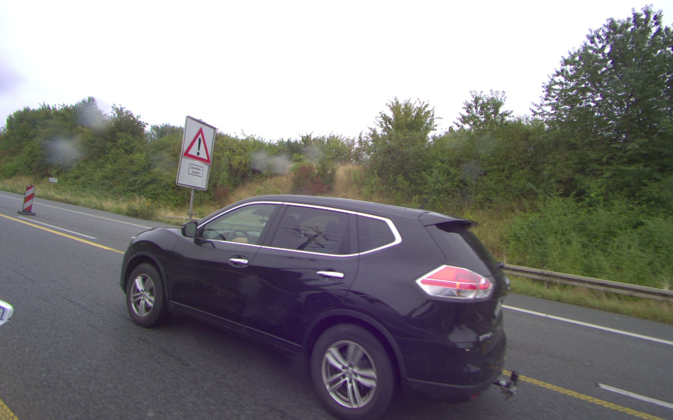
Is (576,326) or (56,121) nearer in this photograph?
(576,326)

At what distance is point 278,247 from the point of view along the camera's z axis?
3309 mm

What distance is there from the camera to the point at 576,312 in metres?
8.44

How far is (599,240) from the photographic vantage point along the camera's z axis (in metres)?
12.9

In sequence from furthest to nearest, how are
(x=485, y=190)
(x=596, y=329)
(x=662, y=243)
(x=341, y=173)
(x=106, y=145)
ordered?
(x=106, y=145) → (x=341, y=173) → (x=485, y=190) → (x=662, y=243) → (x=596, y=329)

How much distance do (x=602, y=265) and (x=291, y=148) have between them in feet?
87.0

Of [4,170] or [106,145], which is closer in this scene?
[106,145]

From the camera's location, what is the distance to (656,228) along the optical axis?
13.2m

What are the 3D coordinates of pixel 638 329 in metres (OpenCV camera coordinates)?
(6.35, 2.24, 7.31)

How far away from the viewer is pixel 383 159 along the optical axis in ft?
70.2

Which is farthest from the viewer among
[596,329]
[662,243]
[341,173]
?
[341,173]

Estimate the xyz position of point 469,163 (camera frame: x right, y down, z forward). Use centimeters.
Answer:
(763, -310, 2011)

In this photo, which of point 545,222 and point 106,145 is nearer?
point 545,222

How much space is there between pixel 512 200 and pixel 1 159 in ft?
229

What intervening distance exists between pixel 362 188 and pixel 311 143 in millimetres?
12329

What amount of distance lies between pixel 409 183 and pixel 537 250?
8788 millimetres

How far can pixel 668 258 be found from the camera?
39.0ft

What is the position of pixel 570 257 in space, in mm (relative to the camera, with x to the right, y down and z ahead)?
(7763, 1235, 11575)

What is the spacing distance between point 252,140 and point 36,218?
20.0 meters

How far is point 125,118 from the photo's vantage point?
38523mm

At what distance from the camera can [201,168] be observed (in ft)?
35.5

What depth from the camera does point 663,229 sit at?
11.6 m

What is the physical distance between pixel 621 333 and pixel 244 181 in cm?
2628
